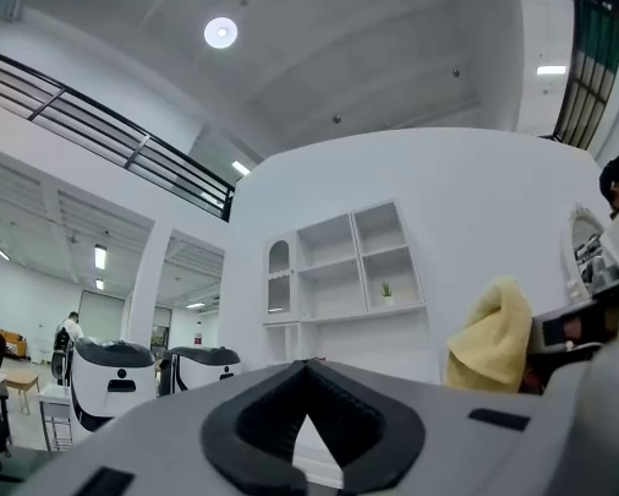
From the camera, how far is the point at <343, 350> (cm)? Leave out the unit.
109.2
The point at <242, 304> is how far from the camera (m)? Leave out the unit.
1.797
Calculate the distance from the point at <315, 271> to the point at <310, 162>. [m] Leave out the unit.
1.425
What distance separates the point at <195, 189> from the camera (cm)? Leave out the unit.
253.7
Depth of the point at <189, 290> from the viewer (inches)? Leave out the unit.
174.5
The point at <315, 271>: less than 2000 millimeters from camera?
Yes
